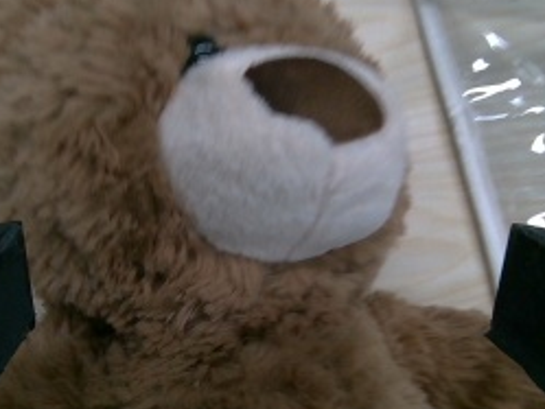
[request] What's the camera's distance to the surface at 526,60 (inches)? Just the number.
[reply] 11.7
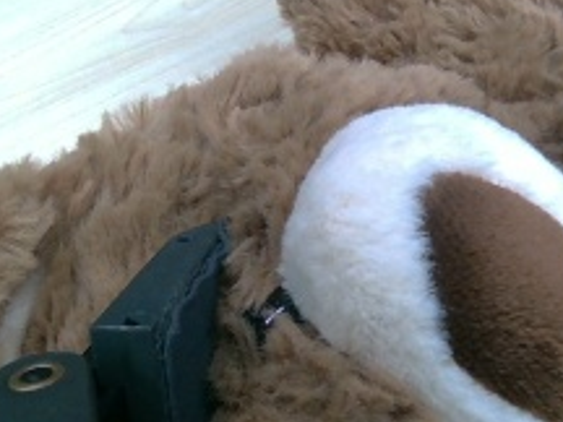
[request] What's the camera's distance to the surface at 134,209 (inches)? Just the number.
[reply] 4.0
